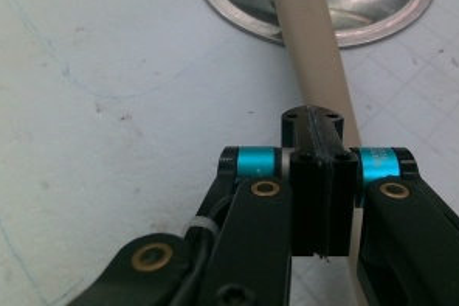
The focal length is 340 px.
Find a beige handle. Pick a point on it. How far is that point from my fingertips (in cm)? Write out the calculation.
Where the fingertips would meet: pixel (306, 138), depth ~ 11.2 cm
Beige handle: pixel (301, 6), depth ~ 14.7 cm
Ahead = object depth - fingertip depth = 14.7 - 11.2 = 3.5 cm
Right of the fingertips ~ 0.1 cm
Down from the fingertips ~ -5.5 cm
Straight-line distance = sqrt(ahead**2 + right**2 + down**2) = sqrt(3.5**2 + 0.1**2 + (-5.5)**2) = 6.5 cm
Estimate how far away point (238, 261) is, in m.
0.046
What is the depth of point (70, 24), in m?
0.180
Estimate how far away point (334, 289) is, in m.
0.118
